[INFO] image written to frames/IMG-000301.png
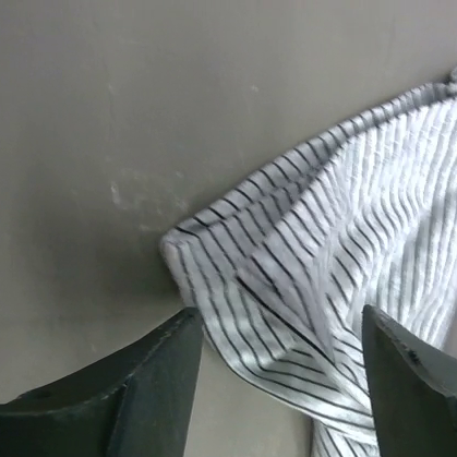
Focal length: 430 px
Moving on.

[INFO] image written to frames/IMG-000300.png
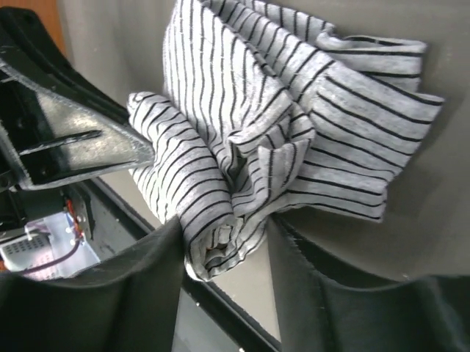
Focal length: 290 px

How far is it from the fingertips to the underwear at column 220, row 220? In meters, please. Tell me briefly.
0.028 m.
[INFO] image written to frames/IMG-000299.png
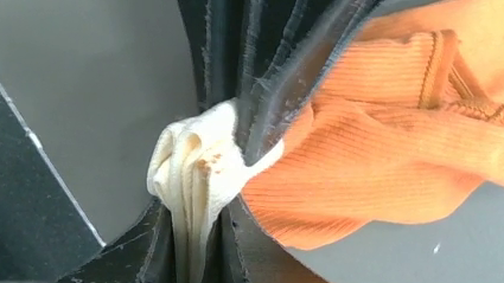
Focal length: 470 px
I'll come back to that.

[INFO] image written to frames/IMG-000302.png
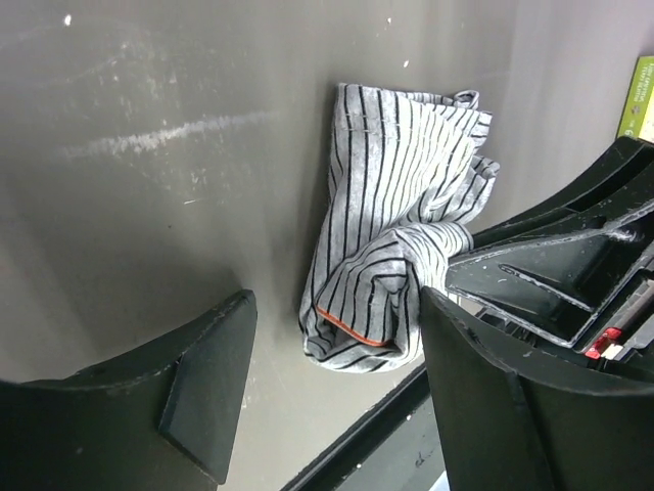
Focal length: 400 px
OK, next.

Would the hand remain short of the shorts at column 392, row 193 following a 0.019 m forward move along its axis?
Yes.
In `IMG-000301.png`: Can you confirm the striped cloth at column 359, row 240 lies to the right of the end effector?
Yes.
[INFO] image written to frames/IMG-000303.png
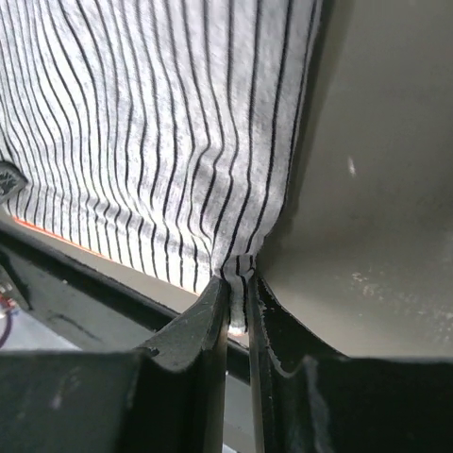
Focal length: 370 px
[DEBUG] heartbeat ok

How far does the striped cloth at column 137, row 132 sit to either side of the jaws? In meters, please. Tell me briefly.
From here, 0.037 m to the left.
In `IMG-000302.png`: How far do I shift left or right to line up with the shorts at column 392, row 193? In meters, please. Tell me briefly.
Maybe 0.023 m to the right.
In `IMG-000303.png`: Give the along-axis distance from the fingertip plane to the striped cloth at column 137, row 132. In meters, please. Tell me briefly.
Around 0.033 m to go.
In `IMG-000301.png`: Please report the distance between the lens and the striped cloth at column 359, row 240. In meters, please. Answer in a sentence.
I'd estimate 0.189 m.
